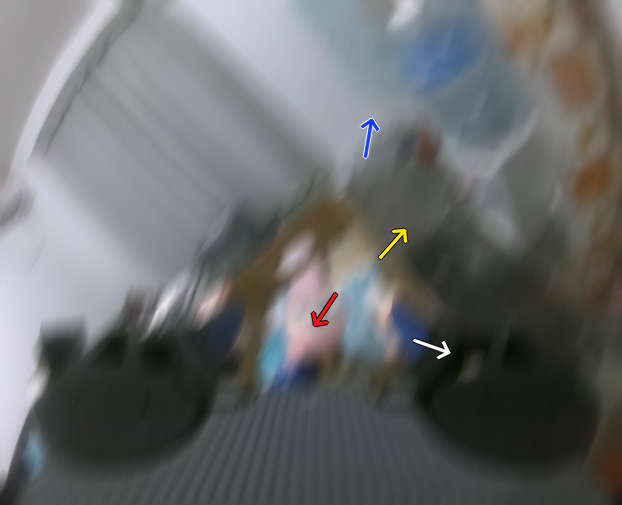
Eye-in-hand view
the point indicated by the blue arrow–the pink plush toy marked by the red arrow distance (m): 1.96
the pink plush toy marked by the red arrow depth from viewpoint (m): 0.38
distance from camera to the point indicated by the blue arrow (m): 2.00
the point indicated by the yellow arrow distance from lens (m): 1.27
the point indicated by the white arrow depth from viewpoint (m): 0.07
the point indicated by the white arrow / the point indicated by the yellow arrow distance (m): 1.26
